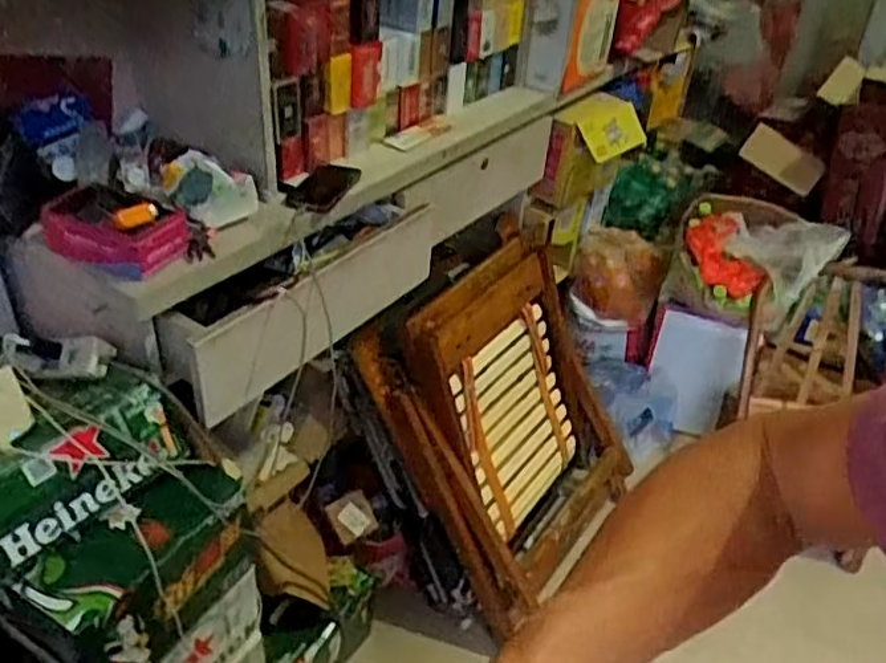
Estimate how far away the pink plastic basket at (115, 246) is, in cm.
107.1
